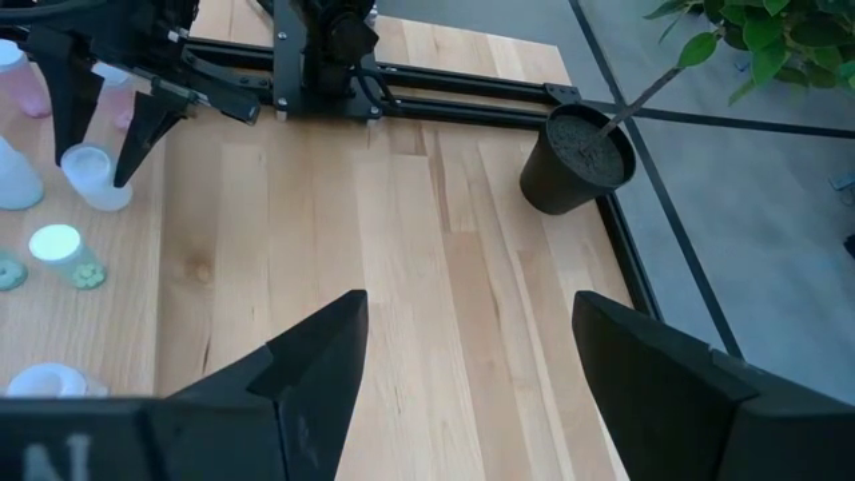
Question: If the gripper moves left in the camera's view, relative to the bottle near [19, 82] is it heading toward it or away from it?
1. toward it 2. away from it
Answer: 1

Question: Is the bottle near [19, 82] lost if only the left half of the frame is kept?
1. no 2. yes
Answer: 1

